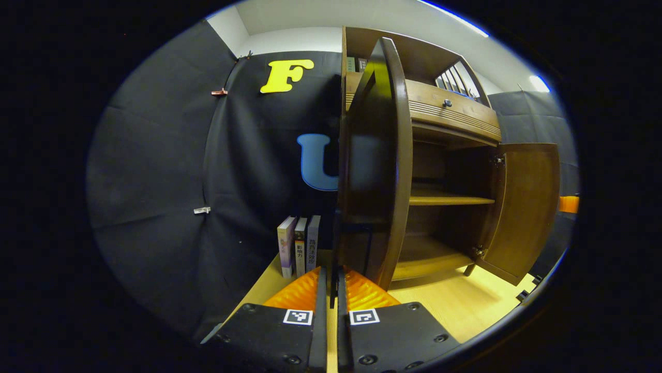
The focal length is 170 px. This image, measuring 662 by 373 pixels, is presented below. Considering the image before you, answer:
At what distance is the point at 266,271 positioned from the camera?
0.566 metres

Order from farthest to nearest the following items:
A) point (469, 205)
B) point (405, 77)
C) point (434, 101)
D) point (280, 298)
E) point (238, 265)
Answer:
point (238, 265)
point (405, 77)
point (469, 205)
point (434, 101)
point (280, 298)

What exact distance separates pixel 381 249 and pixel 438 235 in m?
0.891

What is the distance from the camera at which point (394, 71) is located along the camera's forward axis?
0.084 metres

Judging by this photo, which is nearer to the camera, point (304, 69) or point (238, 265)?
point (304, 69)

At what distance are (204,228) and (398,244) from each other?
0.905 metres

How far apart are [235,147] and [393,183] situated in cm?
85.0

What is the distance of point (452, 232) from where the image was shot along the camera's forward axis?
623 millimetres

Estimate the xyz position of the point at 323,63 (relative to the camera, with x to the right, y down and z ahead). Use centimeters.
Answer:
(-4.0, -84.9, 72.1)

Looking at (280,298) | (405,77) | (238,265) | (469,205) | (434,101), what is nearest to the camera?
(280,298)

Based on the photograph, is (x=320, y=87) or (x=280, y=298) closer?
(x=280, y=298)

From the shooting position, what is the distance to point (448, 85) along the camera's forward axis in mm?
536

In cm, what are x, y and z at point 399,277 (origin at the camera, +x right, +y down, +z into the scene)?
(23.1, 33.5, 44.3)

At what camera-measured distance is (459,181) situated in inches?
23.60

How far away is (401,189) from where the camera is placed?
0.096 m

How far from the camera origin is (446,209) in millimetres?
711

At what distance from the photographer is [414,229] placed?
0.795m

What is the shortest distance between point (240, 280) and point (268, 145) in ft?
3.176

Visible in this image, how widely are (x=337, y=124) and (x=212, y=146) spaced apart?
650 millimetres

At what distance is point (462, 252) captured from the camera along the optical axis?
504 millimetres

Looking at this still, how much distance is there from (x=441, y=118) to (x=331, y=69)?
2.505 feet

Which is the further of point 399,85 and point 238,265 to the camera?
point 238,265

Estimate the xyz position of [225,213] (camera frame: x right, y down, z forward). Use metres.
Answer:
(-0.556, 0.147, 0.743)
